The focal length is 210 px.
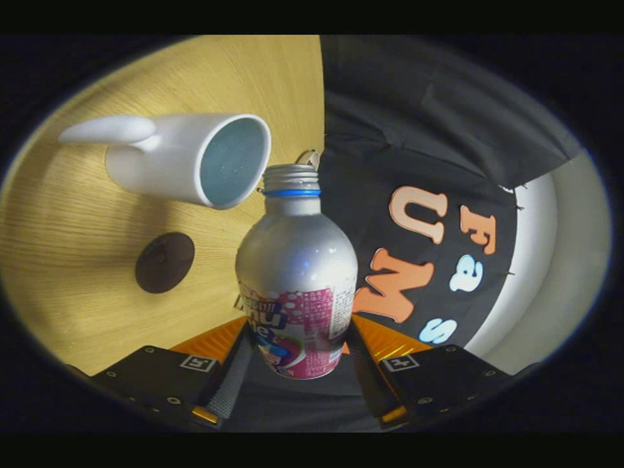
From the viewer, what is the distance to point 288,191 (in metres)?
0.097

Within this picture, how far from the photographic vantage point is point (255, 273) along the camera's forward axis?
0.094 metres

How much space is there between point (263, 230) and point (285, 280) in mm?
30

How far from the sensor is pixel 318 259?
93mm

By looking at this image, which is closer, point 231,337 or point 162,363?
point 162,363

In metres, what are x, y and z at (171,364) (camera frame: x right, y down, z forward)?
(-0.059, 0.065, 0.056)

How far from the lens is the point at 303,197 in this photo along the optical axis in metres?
0.099

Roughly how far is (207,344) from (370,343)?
90mm

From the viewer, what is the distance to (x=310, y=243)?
0.310ft

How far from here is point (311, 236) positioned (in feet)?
0.317

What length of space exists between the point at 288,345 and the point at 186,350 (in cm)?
5.7

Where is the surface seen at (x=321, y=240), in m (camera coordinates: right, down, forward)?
(0.004, 0.004, 0.097)

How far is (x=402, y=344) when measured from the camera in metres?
0.092

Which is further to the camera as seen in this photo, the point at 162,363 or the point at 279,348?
the point at 279,348

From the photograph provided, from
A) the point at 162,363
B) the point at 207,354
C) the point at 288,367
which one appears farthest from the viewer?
the point at 288,367

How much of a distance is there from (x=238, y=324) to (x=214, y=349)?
36 millimetres

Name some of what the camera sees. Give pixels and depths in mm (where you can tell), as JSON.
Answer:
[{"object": "bottle", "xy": [296, 280], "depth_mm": 90}, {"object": "cup", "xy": [186, 158]}]

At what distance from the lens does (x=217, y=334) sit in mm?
103
